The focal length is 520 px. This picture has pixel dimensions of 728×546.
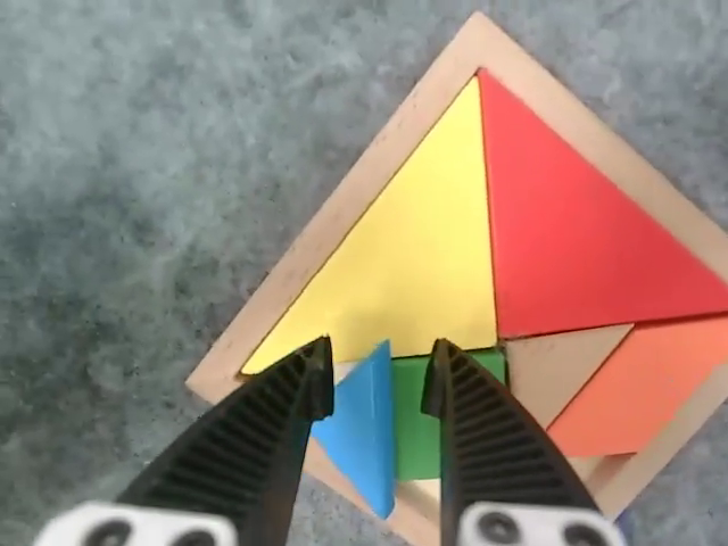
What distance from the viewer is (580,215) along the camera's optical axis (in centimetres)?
13.3

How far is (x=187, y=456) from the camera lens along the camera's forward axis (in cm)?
8.4

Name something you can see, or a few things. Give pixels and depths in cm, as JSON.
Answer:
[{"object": "blue triangle", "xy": [362, 432], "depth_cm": 12.9}, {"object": "yellow triangle", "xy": [398, 262], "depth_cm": 13.5}, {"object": "square wooden tray", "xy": [341, 222], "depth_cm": 13.3}, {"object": "tan square", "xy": [563, 370], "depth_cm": 14.1}, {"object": "red triangle", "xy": [569, 239], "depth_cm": 13.4}]

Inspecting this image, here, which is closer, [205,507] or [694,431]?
[205,507]

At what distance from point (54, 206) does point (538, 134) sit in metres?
0.127

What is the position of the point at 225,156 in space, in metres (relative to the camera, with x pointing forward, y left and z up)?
(0.138, 0.035, 0.029)

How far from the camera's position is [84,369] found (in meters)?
0.143

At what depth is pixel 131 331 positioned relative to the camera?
0.142 metres

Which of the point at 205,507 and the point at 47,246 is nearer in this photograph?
the point at 205,507

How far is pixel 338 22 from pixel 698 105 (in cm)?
9.7

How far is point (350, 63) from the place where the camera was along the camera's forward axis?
13.7 cm

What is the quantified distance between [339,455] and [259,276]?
0.169 feet

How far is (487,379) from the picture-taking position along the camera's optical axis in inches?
4.19

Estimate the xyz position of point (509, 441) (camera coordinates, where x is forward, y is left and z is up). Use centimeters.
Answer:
(9.1, -2.6, -3.1)

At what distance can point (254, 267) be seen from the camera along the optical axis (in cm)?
14.1

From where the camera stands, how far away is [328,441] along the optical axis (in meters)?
0.134

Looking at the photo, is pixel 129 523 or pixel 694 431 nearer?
pixel 129 523

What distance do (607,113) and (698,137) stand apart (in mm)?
26
